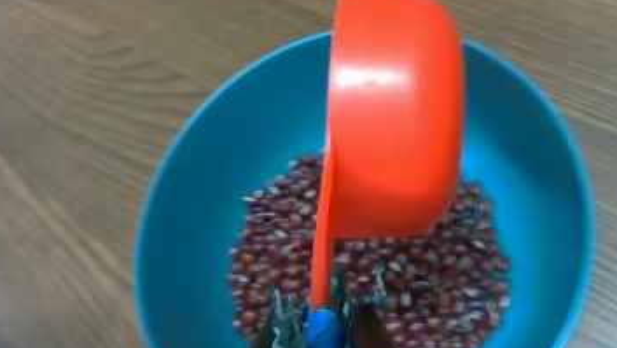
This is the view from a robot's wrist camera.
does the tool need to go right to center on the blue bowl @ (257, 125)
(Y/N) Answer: N
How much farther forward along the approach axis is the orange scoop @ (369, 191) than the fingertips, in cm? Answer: 2.8
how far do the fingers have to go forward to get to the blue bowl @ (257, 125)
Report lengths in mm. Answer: 170
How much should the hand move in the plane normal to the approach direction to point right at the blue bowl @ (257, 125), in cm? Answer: 4.0 left, then 4.1 down
